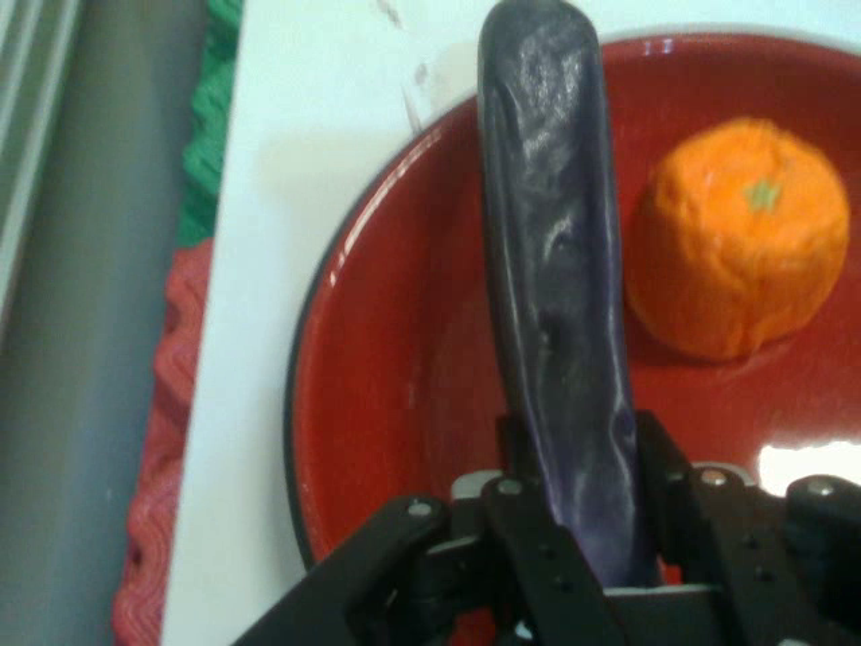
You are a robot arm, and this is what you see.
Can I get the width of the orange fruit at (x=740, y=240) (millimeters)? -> 62 millimeters.
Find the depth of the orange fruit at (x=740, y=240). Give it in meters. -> 0.218 meters.
